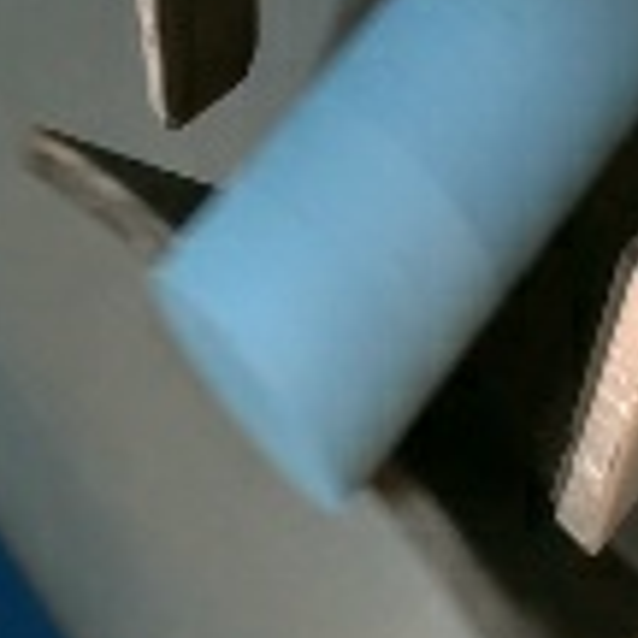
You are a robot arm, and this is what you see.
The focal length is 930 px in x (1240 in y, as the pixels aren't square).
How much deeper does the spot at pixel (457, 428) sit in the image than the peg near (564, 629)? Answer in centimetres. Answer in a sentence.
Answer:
Measured from the camera, the spot at pixel (457, 428) sits behind the peg near (564, 629) by 4.6 centimeters.
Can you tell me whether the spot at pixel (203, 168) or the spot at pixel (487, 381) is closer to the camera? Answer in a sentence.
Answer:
Checking the spot at pixel (203, 168) against the spot at pixel (487, 381), the one with less depth is the spot at pixel (487, 381).
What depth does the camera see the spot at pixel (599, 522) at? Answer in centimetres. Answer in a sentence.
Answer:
The estimated depth of the spot at pixel (599, 522) from the camera is 12.5 centimeters.
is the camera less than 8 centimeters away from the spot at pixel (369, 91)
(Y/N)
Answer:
N
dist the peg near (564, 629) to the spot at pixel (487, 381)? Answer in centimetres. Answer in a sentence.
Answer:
Going straight from the peg near (564, 629) to the spot at pixel (487, 381) covers 6.8 centimeters.
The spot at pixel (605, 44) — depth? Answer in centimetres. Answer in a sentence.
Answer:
Along the camera's viewing axis, the spot at pixel (605, 44) is 14.5 centimeters out.
